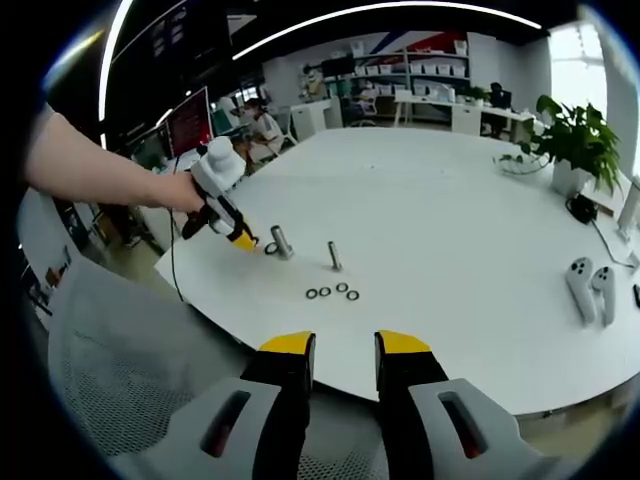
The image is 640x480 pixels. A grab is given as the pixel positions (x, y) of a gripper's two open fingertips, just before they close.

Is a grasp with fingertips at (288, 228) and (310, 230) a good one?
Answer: No

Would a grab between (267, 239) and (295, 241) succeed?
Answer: Yes

